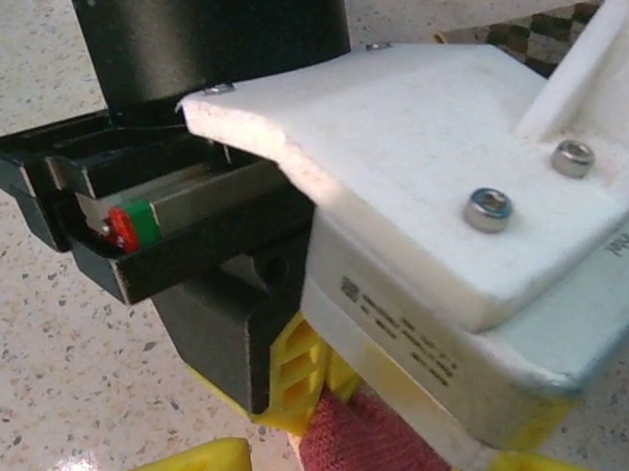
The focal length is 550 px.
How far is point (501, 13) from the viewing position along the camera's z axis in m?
0.343

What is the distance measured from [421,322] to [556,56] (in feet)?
0.901

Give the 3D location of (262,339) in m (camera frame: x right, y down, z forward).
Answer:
(-0.011, 0.022, 0.118)

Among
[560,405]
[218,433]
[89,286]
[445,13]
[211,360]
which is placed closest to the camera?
[560,405]

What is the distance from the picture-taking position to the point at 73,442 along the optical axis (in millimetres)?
192

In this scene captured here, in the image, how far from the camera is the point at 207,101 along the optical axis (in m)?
0.092

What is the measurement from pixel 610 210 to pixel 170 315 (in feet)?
0.367

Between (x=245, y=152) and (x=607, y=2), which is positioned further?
(x=245, y=152)

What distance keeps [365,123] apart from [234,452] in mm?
52

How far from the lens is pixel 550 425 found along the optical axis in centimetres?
6.1

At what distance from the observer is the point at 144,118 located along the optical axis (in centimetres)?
11.1

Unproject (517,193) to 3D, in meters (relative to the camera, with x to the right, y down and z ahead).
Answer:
(0.026, -0.005, 0.068)

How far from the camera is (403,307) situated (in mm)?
66

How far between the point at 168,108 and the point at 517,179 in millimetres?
67

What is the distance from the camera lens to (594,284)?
6.4cm

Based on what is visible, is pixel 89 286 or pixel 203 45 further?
pixel 89 286

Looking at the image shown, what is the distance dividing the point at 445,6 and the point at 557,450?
0.937 ft

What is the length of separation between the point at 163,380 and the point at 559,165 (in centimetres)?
17.0

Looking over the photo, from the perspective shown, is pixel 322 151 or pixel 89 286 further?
pixel 89 286

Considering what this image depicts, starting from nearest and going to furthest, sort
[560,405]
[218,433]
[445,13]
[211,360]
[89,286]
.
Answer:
1. [560,405]
2. [211,360]
3. [218,433]
4. [89,286]
5. [445,13]

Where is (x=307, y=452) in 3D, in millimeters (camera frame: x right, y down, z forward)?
(-2, 63, 156)

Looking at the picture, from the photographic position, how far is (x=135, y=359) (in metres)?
0.211

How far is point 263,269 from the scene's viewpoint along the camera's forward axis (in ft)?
0.370
